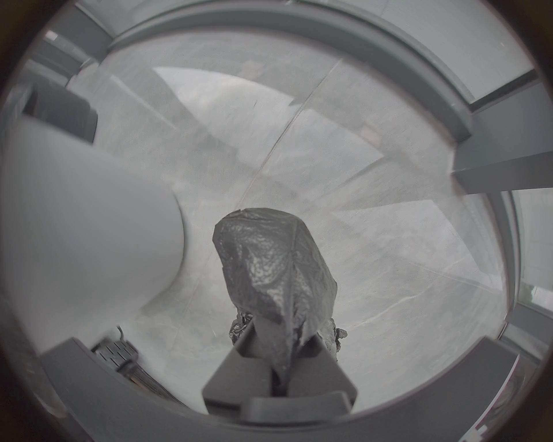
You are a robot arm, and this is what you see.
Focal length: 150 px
(1) How far away does the spot at pixel (184, 188) sit from the point where this was shot in cm?
Solution: around 22.5 centimetres
(2) Between the spot at pixel (184, 188) and the spot at pixel (335, 274), how far is it in cm?
Solution: around 27.9 centimetres
(3) What's the range from the camera to the spot at pixel (335, 274) in cm?
Solution: around 21.0 centimetres
